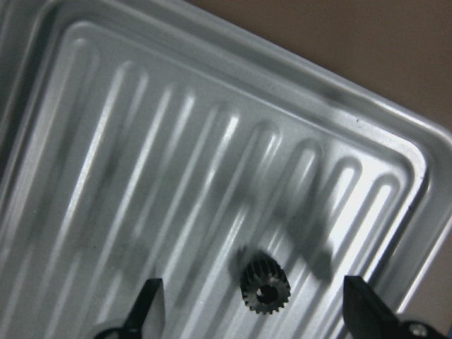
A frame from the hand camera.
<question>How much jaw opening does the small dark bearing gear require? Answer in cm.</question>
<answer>Something like 2.2 centimeters.</answer>
